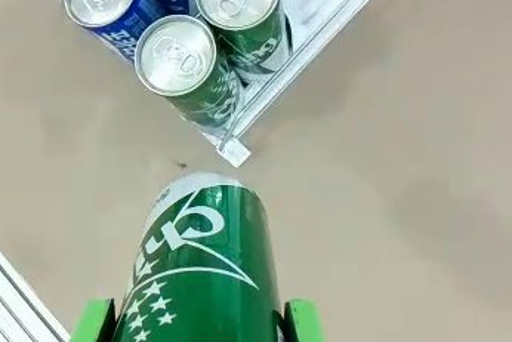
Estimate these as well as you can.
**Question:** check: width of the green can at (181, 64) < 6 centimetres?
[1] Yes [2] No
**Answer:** [1] Yes

